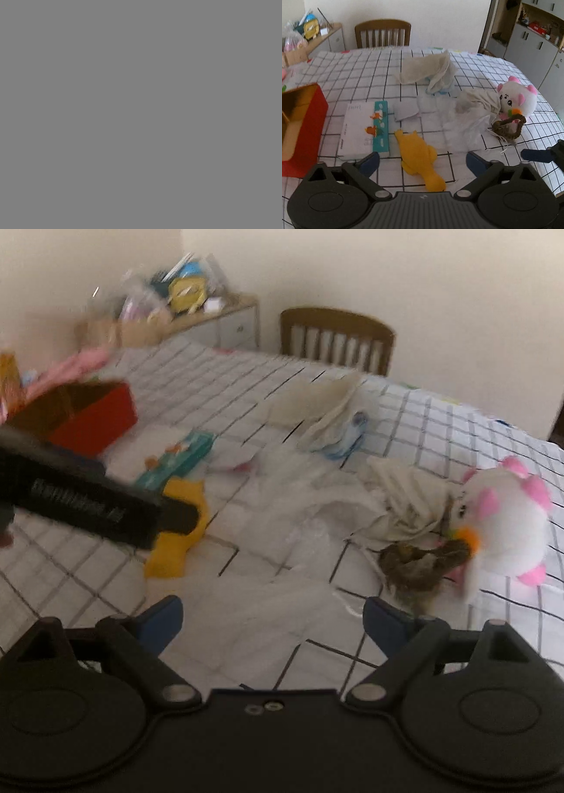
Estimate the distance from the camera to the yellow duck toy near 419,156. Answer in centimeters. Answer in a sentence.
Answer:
From the viewpoint of this photo, the yellow duck toy near 419,156 is 19.0 centimetres away.
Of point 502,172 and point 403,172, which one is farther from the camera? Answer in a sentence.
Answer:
When point 403,172 and point 502,172 are compared by camera distance, the farther is point 403,172.
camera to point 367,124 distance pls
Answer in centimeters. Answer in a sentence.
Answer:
The distance from the camera to point 367,124 is 22.0 centimetres.
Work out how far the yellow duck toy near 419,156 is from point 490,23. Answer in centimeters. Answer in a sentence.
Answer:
The 3D distance between the yellow duck toy near 419,156 and point 490,23 comes to 321.8 centimetres.
